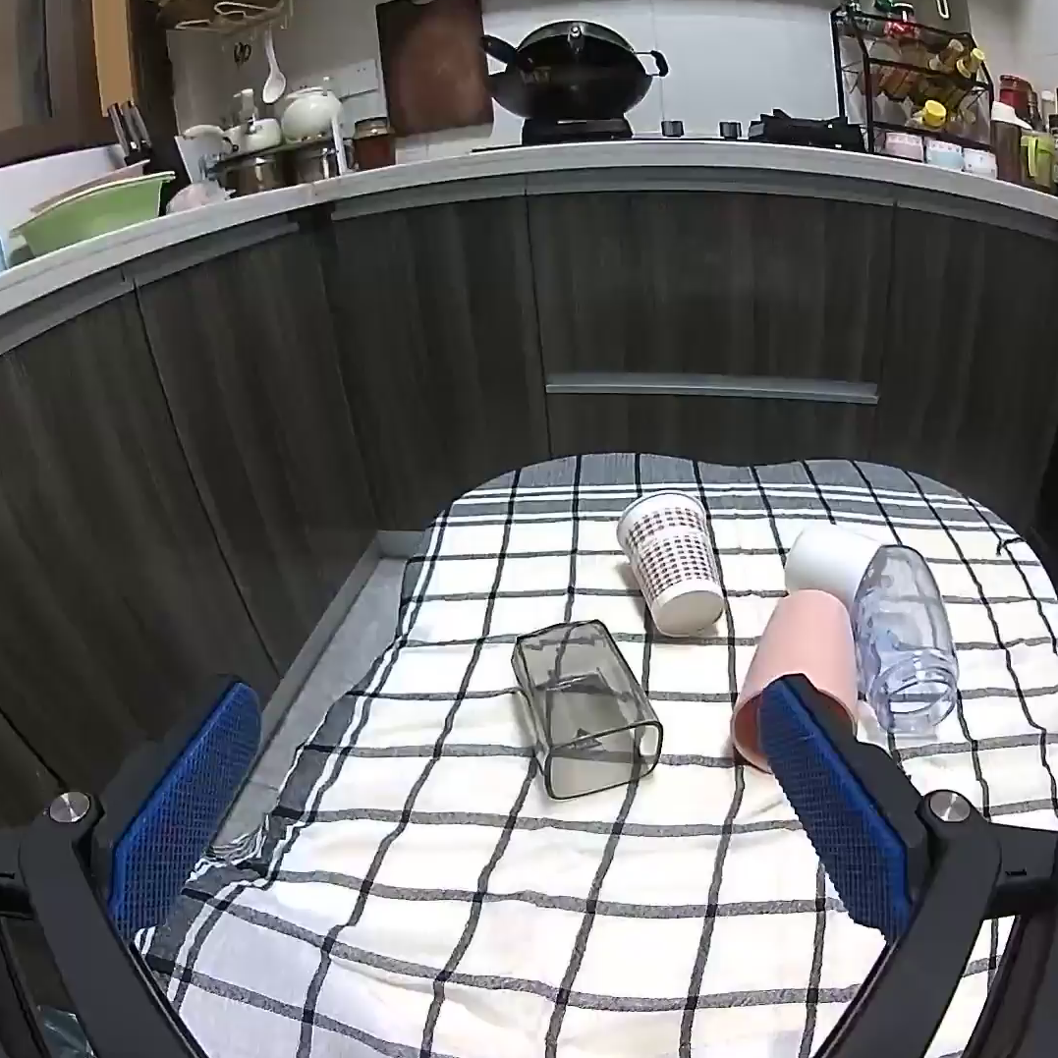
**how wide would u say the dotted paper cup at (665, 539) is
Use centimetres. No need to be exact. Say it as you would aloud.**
six centimetres

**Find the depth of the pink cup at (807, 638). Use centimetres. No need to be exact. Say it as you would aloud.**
thirty-two centimetres

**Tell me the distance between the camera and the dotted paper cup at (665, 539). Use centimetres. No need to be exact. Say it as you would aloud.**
forty-three centimetres

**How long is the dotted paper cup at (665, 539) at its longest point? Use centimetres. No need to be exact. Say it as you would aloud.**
eleven centimetres

